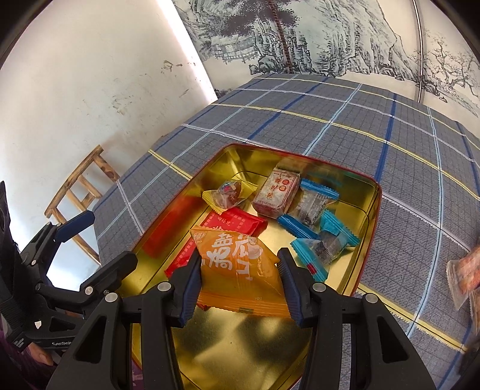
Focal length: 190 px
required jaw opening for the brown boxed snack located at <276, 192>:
34 mm
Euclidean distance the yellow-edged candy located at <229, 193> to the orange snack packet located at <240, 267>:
111 mm
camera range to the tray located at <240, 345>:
126 mm
